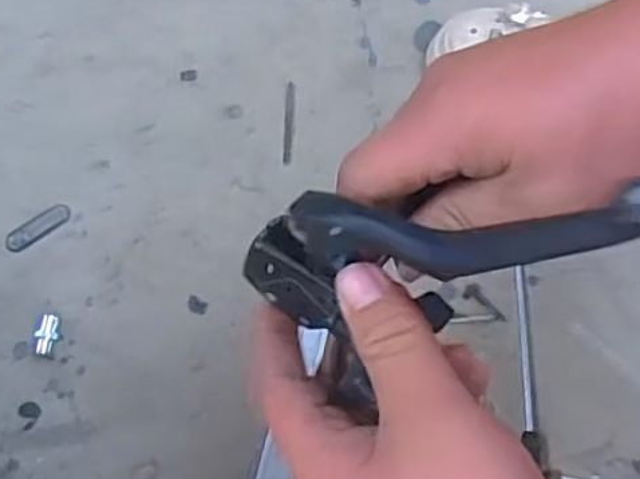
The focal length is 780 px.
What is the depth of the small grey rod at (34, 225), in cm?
80.5
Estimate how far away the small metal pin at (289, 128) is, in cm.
83.7
